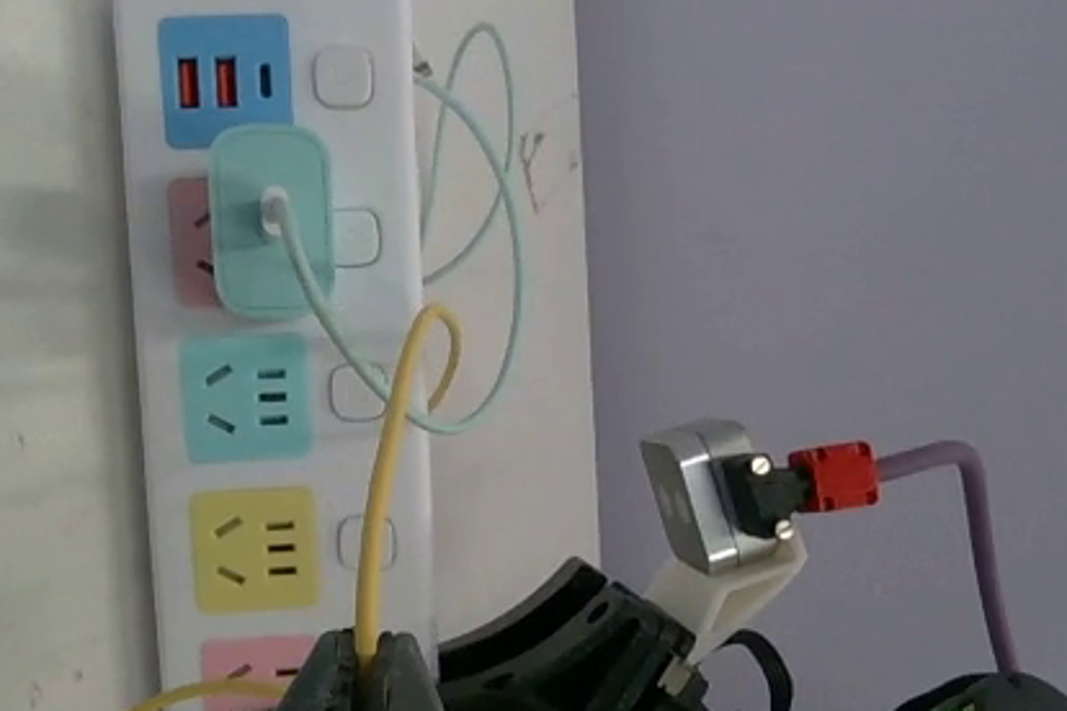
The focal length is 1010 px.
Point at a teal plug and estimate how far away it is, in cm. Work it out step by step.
Location: (261, 155)
Opposite edges: (267, 126), (275, 319)
Apparent span = sqrt((275 - 267)**2 + (319 - 126)**2) = 193 px
Physical span ~ 4.7 cm
Distance from the camera = focal length * physical span / apparent span = 1010 * 4.7 / 193 = 24.6 cm
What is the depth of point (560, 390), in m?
0.609
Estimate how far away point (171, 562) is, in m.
0.277
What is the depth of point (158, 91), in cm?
25.8
